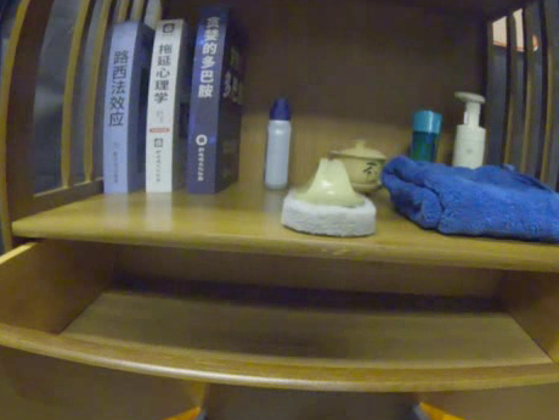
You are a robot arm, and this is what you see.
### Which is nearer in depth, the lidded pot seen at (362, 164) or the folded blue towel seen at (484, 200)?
folded blue towel

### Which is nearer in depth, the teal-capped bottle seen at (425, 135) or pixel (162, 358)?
pixel (162, 358)

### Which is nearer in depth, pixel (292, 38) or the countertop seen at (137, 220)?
countertop seen at (137, 220)

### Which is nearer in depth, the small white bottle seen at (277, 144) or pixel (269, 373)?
pixel (269, 373)

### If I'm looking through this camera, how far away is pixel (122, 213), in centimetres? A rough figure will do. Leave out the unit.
35

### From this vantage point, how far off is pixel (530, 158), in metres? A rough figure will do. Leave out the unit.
0.44

